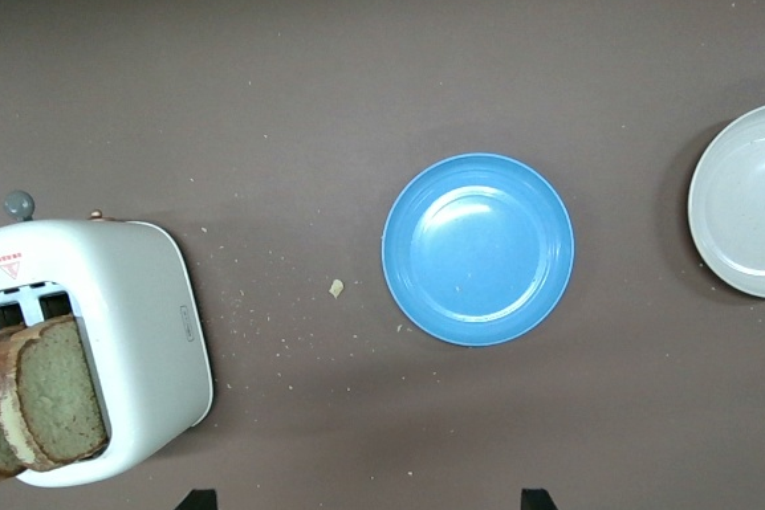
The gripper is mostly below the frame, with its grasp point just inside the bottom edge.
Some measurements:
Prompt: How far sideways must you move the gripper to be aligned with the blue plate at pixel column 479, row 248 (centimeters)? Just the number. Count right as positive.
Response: 9.0

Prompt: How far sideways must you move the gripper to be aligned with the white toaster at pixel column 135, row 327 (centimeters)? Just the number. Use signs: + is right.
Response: -21.9

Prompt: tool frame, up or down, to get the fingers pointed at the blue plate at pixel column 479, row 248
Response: up

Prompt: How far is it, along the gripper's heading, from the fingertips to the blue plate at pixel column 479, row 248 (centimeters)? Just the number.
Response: 39.2

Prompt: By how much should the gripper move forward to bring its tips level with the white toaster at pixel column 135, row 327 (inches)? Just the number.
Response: 10.9

